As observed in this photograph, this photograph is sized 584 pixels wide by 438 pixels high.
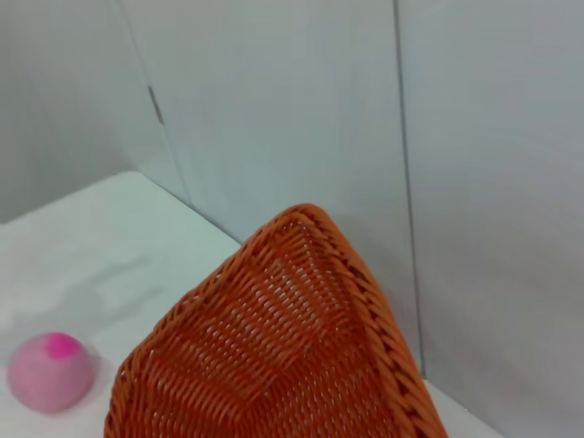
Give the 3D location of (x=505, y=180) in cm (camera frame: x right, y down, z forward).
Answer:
(11.1, -2.2, 29.8)

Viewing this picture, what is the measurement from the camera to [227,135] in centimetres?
55.5

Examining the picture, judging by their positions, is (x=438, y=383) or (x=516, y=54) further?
(x=438, y=383)

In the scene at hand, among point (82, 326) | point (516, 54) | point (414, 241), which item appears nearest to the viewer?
point (516, 54)

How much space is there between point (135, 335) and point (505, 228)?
41.1cm

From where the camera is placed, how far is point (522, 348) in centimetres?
35.3

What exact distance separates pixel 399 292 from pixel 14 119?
0.913m

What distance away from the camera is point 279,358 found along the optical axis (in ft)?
1.525

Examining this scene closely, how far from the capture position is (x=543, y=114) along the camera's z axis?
0.262 m

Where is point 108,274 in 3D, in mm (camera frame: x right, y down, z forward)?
(-233, 66, 683)

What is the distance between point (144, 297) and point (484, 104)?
1.530 ft

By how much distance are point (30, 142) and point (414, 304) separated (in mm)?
936

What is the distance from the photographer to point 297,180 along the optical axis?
0.483m

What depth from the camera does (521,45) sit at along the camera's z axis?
25.5 centimetres

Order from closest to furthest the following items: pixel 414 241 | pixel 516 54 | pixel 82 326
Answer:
pixel 516 54 < pixel 414 241 < pixel 82 326

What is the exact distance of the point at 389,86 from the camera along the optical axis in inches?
13.21

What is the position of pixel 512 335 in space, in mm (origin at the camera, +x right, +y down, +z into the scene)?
(136, 73, 354)

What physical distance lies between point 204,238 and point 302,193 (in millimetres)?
260

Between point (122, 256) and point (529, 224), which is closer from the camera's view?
point (529, 224)

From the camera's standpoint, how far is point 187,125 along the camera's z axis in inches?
24.52

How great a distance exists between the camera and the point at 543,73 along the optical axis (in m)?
0.252

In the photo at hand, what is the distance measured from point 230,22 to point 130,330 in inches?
13.26

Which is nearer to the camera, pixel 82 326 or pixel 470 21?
pixel 470 21
